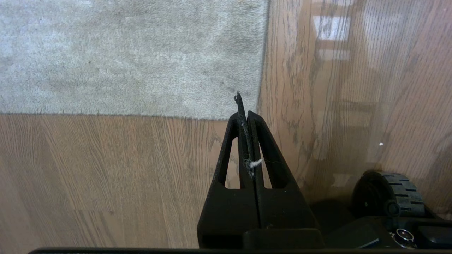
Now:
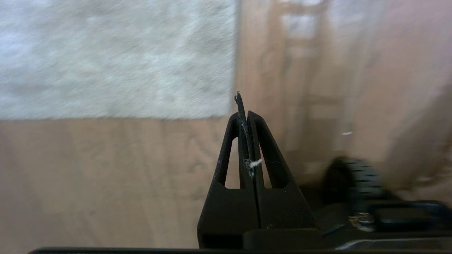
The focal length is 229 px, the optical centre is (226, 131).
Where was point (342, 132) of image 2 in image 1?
[375, 143]
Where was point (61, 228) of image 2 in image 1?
[81, 227]
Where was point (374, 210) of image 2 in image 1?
[415, 227]
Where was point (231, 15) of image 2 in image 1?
[263, 15]
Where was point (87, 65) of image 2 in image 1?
[120, 62]
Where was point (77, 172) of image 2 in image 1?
[101, 169]
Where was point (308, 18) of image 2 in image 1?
[341, 19]
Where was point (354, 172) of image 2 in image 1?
[390, 185]
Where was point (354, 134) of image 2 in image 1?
[390, 145]
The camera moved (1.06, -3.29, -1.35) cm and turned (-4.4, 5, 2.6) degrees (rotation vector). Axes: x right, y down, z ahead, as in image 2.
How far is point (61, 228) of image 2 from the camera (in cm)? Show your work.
In image 1: (81, 227)
Lens distortion: small
Without the rotation = (81, 227) rotated by (4.4, -5, -2.6) degrees = (61, 219)
Parallax in y = 219 − 228 = -9 px, too small to triangulate
Estimated depth ≈ 65.7 cm
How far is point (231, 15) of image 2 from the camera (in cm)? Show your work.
In image 1: (263, 15)
Lens distortion: small
Without the rotation = (263, 15) rotated by (4.4, -5, -2.6) degrees = (238, -8)
Parallax in y = -8 − 15 = -23 px
Pixels from centre = -8 − 131 = -139 px
Depth = (focal length × move down − pixels from centre × move ahead) / parallax = (229 × (-3.29) − (-139) × (-1.35)) / (-23) = (-753.41 − 187.65) / (-23) = -941.06 / (-23) = 40.9 cm
